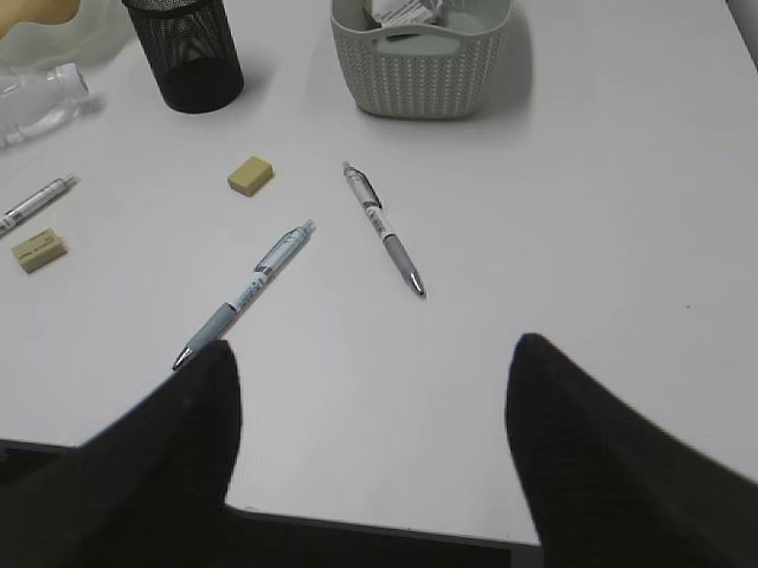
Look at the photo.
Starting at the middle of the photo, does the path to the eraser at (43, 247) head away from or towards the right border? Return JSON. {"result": "away from"}
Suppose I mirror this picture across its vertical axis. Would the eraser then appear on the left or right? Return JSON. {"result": "right"}
